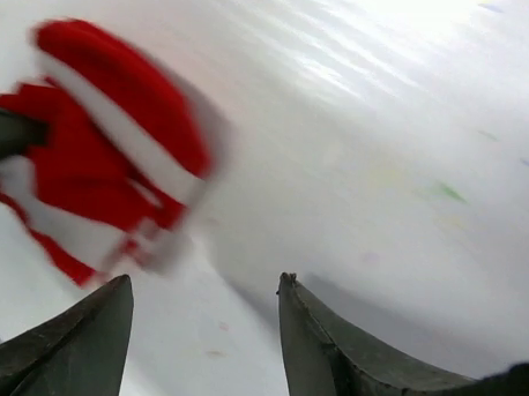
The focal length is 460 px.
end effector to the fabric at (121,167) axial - 4.7 cm
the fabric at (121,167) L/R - left
